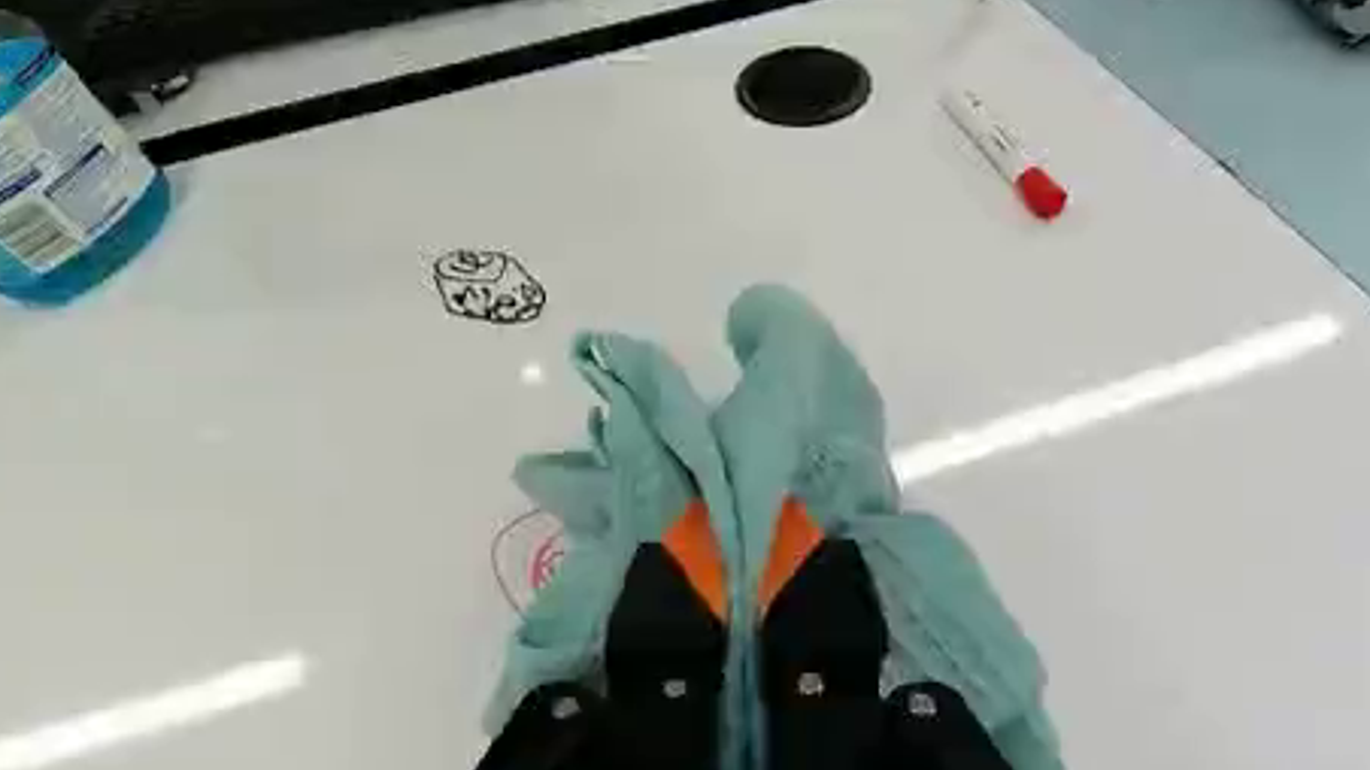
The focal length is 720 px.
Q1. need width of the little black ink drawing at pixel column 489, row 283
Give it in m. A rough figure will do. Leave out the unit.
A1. 0.06

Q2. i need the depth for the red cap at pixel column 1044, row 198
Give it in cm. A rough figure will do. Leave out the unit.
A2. 39

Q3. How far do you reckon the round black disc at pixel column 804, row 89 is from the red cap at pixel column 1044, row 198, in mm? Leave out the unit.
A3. 177

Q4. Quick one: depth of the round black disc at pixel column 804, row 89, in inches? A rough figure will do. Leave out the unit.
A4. 19

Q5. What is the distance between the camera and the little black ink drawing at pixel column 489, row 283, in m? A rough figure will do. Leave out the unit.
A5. 0.40

